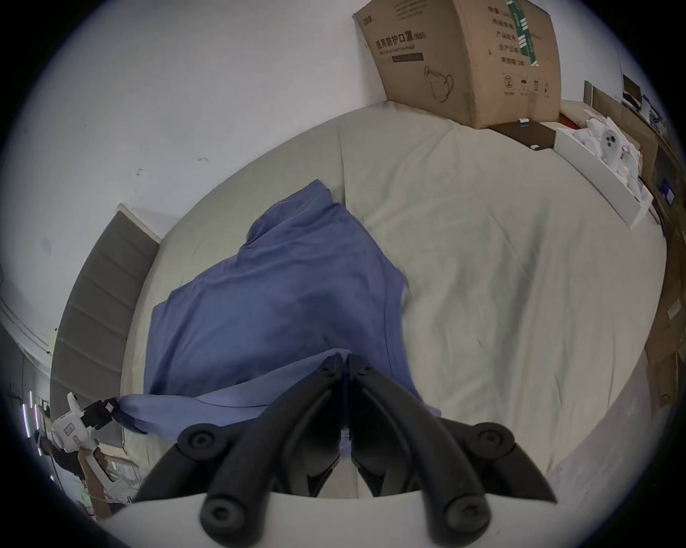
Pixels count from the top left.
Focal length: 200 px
Say which is nearer to the lens: the spot at [424, 174] or the spot at [288, 151].
The spot at [424, 174].

Length of the straight line joining the spot at [288, 151] and the spot at [384, 147]? Report lengths in cm. No need to be exact.
42cm.

Distance from camera: which is greater, the spot at [213, 289] or the spot at [435, 191]?
The spot at [213, 289].

Range to the spot at [423, 218]? Report lengths in cm. No need to be exact.
27cm.

At what distance from the camera does the spot at [384, 147] appear? Report lengths in cm. No need to be exact.
43cm.

